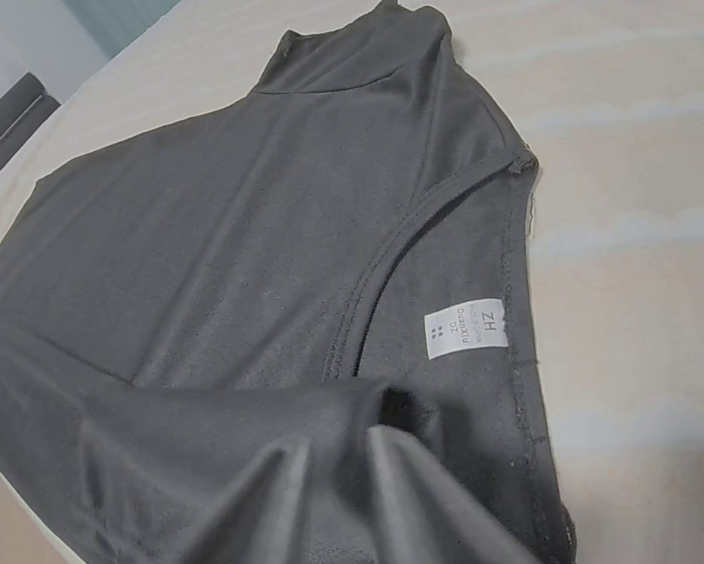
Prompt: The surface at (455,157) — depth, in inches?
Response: 7.3 in

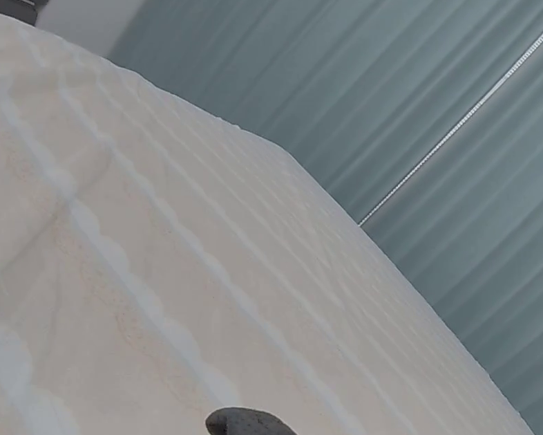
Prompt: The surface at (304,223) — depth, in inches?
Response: 21.6 in

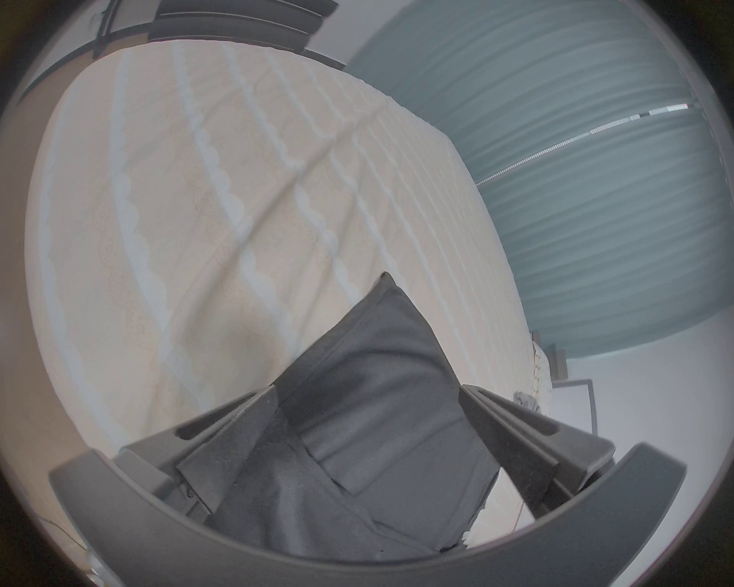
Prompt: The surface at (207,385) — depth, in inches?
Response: 3.9 in

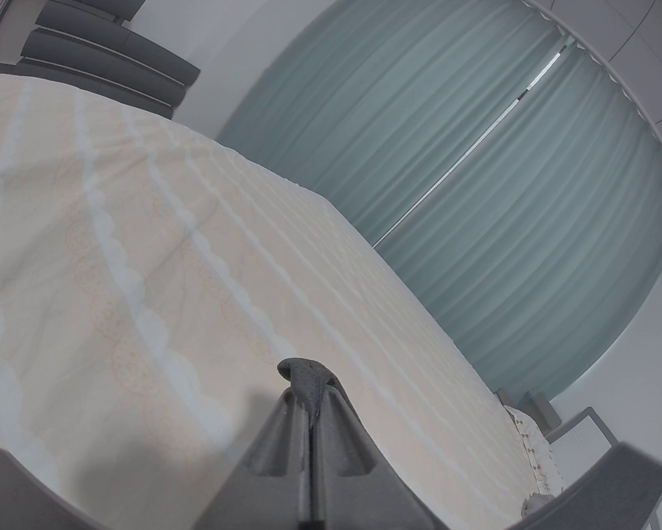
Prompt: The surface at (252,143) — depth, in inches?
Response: 62.7 in

